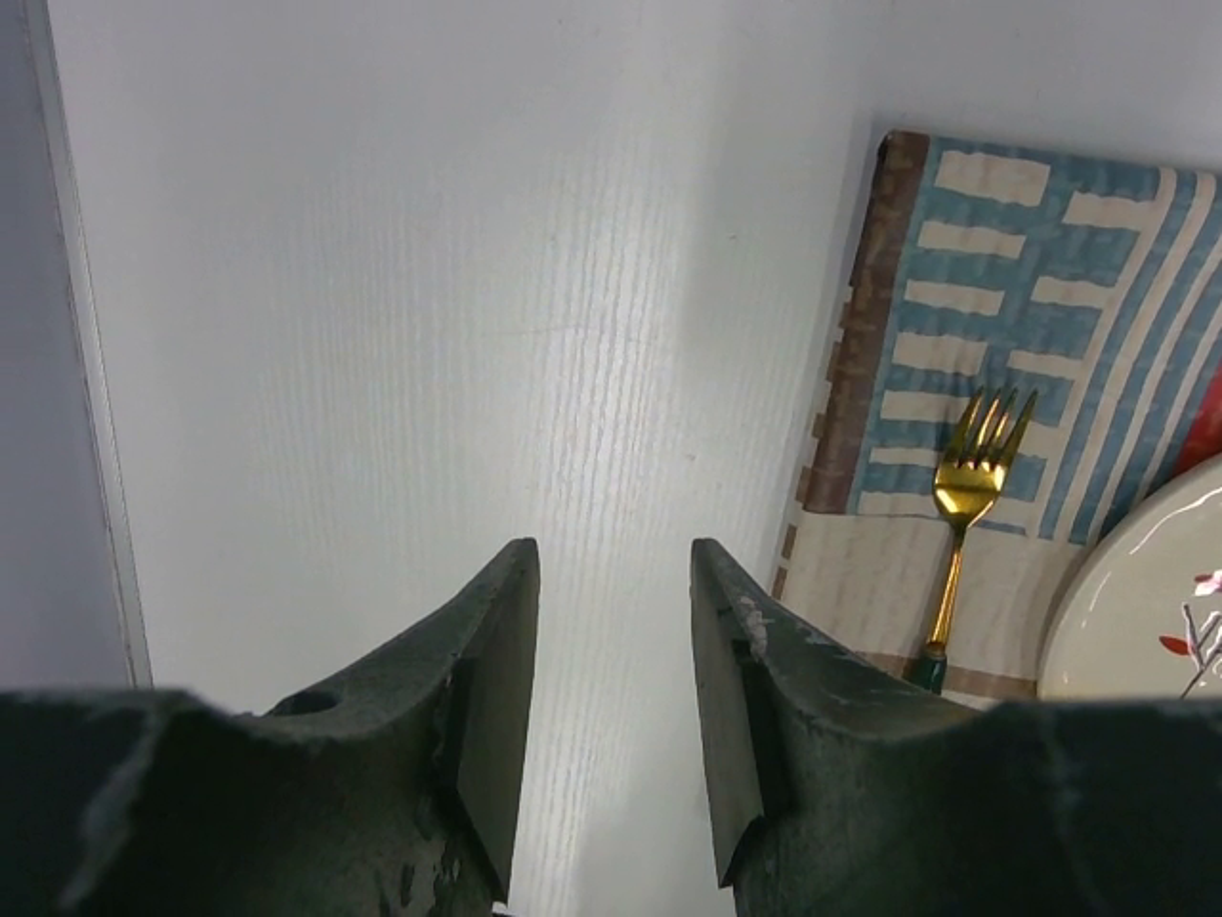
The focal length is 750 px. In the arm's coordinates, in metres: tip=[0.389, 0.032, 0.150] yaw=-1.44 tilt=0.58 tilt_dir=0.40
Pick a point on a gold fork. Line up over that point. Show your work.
Gold fork: at (978, 457)
Spot straight below the gripper: (674, 393)
Gap right in the picture ≈ 0.108 m
Gap up in the picture ≈ -0.019 m
Picture right, in the arm's axes = (cos(yaw), sin(yaw)) = (cos(-1.44), sin(-1.44)) = (0.130, -0.991)
Picture up, in the arm's axes = (-sin(yaw), cos(yaw)) = (0.991, 0.130)
Move = gap right * picture right + gap up * picture up = 0.108 * (0.130, -0.991) + (-0.019) * (0.991, 0.130) = (-0.005, -0.109) m
New position = tip + move = (0.389, 0.032) + (-0.005, -0.109) = (0.384, -0.077) m
Length of the move = sqrt((-0.005)^2 + (-0.109)^2) = 0.109 m
Lined up already (within 0.02 m)? 0.109 >= 0.02, so no
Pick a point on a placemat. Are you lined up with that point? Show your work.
Placemat: at (1058, 276)
Spot straight below the gripper: (674, 393)
Gap right in the picture ≈ 0.123 m
Gap up in the picture ≈ 0.044 m
Picture right, in the arm's axes = (cos(yaw), sin(yaw)) = (cos(-1.44), sin(-1.44)) = (0.130, -0.991)
Picture up, in the arm's axes = (-sin(yaw), cos(yaw)) = (0.991, 0.130)
Move = gap right * picture right + gap up * picture up = 0.123 * (0.130, -0.991) + 0.044 * (0.991, 0.130) = (0.060, -0.116) m
New position = tip + move = (0.389, 0.032) + (0.060, -0.116) = (0.449, -0.084) m
Length of the move = sqrt(0.060^2 + (-0.116)^2) = 0.131 m
Lined up (within 0.02 m)? 0.131 >= 0.02, so no
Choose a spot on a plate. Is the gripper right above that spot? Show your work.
Plate: at (1138, 616)
Spot straight below the gripper: (674, 393)
Gap right in the picture ≈ 0.173 m
Gap up in the picture ≈ -0.076 m
Picture right, in the arm's axes = (cos(yaw), sin(yaw)) = (cos(-1.44), sin(-1.44)) = (0.130, -0.991)
Picture up, in the arm's axes = (-sin(yaw), cos(yaw)) = (0.991, 0.130)
Move = gap right * picture right + gap up * picture up = 0.173 * (0.130, -0.991) + (-0.076) * (0.991, 0.130) = (-0.053, -0.181) m
New position = tip + move = (0.389, 0.032) + (-0.053, -0.181) = (0.336, -0.149) m
Length of the move = sqrt((-0.053)^2 + (-0.181)^2) = 0.189 m
Lined up (within 0.02 m)? 0.189 >= 0.02, so no
